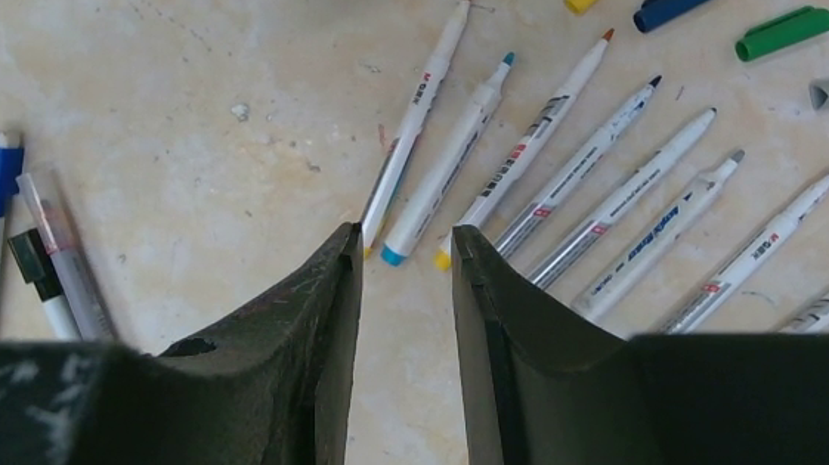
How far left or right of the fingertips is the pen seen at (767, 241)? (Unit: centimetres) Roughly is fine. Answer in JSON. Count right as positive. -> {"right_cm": 16}
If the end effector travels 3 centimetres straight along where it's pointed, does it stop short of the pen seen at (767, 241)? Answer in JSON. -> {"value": true}
